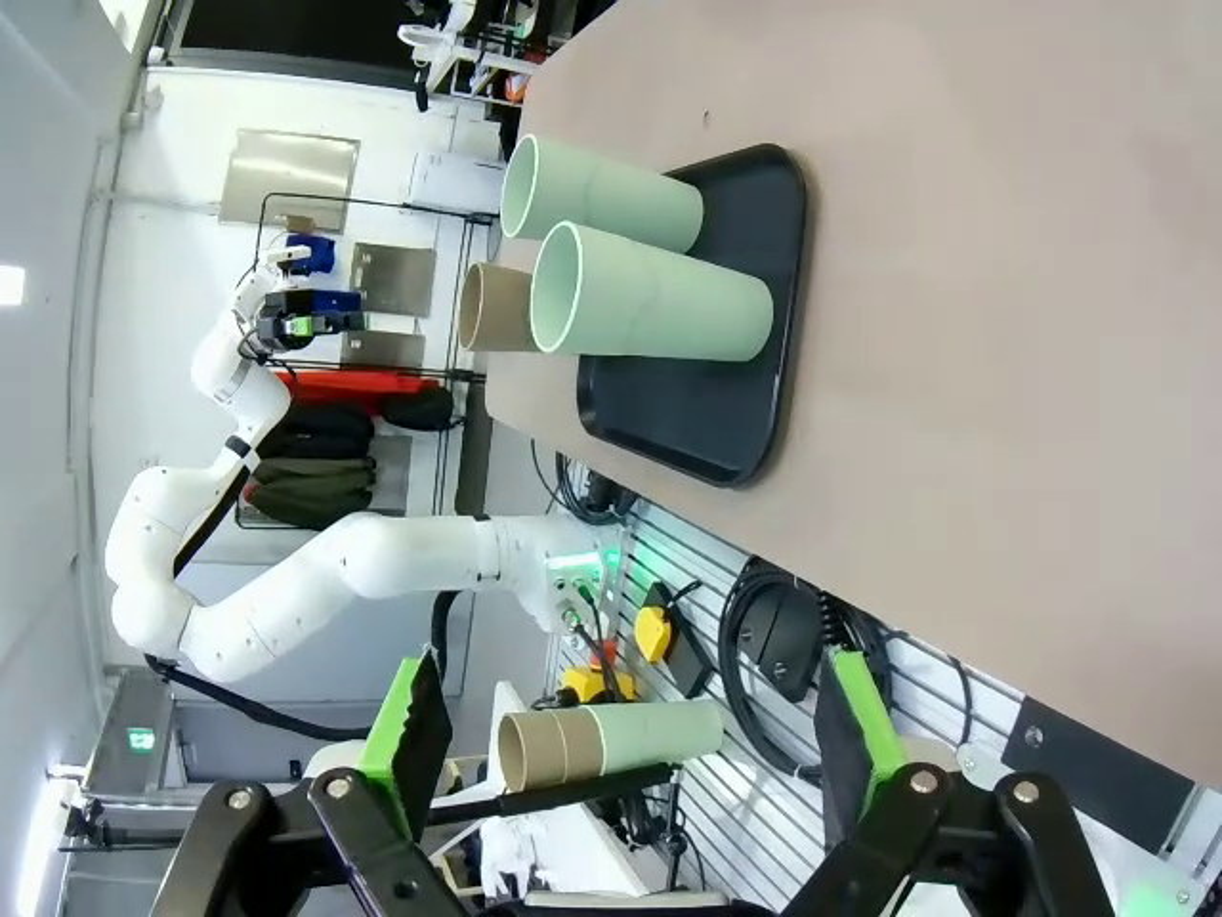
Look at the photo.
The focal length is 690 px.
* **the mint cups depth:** 43 centimeters
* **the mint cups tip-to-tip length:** 18 centimeters
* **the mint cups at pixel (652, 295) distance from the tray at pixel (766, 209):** 14 centimeters
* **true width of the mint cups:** 8 centimeters
